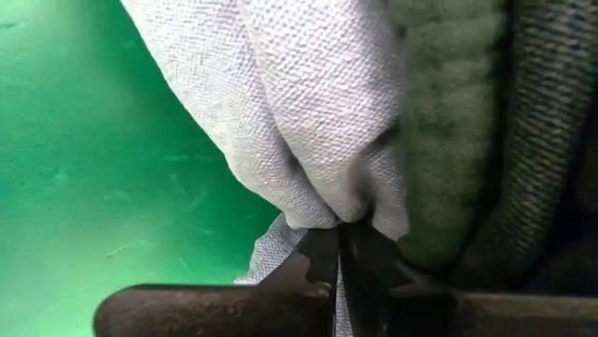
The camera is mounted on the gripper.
The distance separating the surface at (28,119) and the surface at (65,171) is roughly 1.8 cm.
As far as I can tell, the surface at (146,102) is 10.8 cm from the camera.
From where the picture was taken, the surface at (141,115) is about 10.8 cm away.
The depth of the surface at (87,39) is 9.3 cm.
The camera is separated from the surface at (65,171) by 9.8 cm.
